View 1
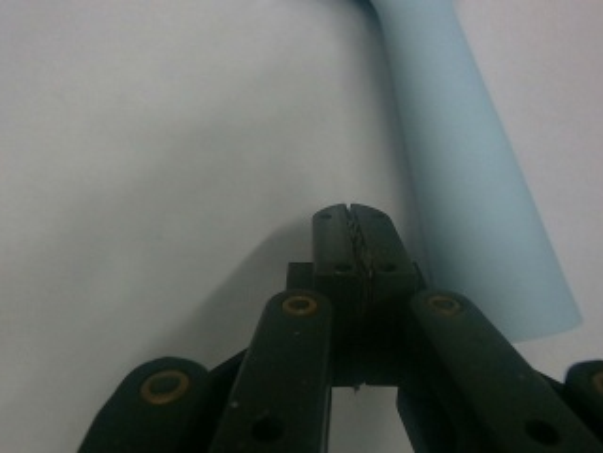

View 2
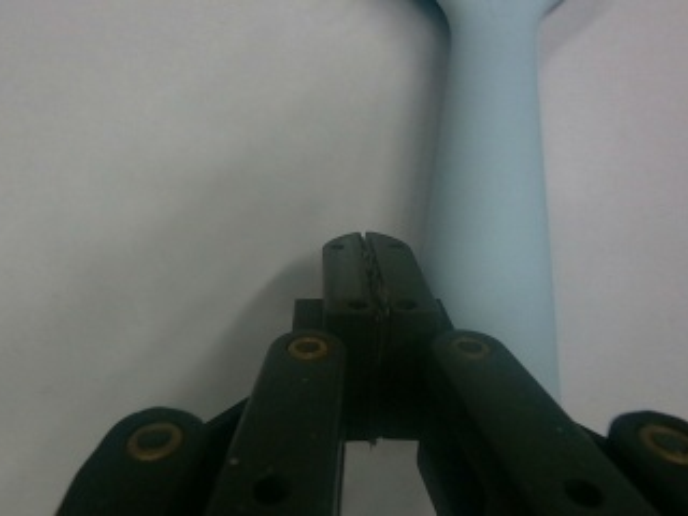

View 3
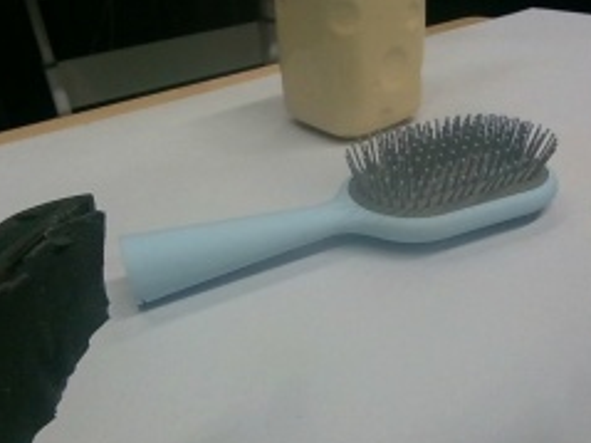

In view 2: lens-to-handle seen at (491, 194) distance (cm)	9.9
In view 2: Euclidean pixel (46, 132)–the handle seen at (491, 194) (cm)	12.1
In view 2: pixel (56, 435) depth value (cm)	11.0
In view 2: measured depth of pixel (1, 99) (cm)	12.9
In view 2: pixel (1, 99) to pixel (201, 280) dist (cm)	8.2
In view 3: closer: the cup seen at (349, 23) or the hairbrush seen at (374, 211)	hairbrush
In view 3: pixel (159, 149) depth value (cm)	38.9
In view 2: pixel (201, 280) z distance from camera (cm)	11.9
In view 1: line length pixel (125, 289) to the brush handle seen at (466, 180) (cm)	10.0
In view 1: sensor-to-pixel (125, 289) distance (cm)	12.1
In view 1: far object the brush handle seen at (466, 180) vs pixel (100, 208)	pixel (100, 208)
